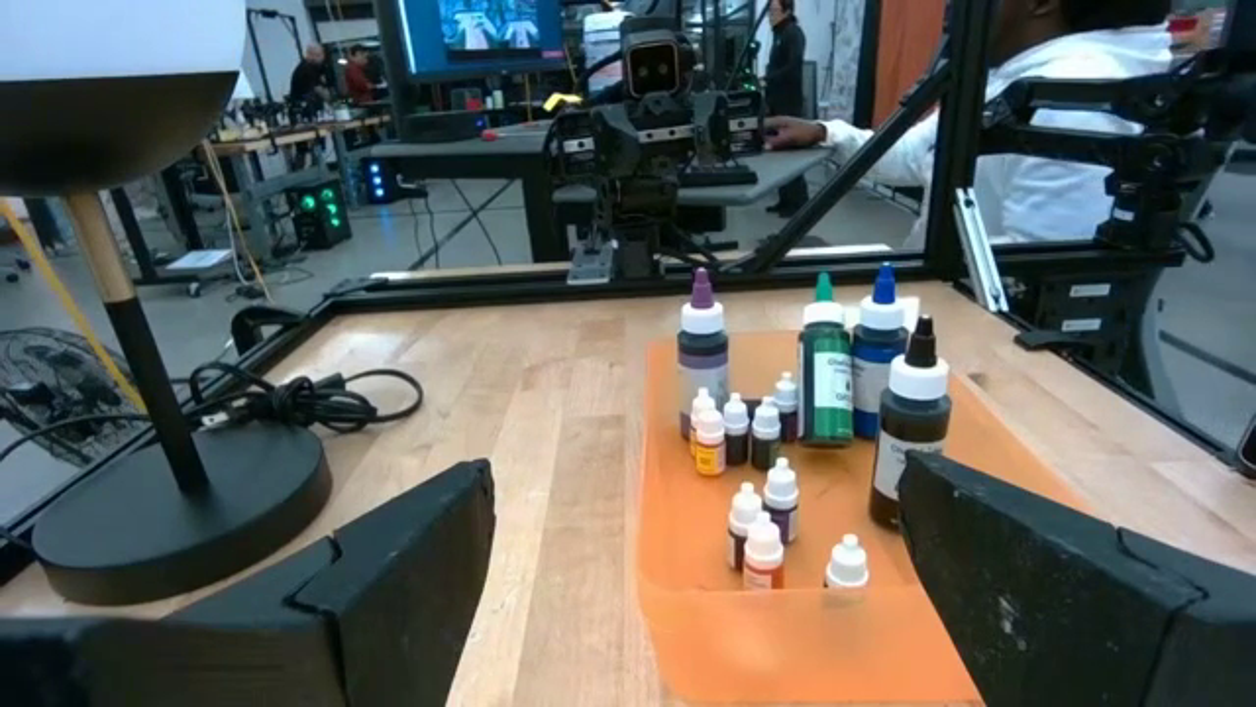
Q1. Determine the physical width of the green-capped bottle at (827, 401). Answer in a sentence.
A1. The green-capped bottle at (827, 401) is roughly 0.032 m across.

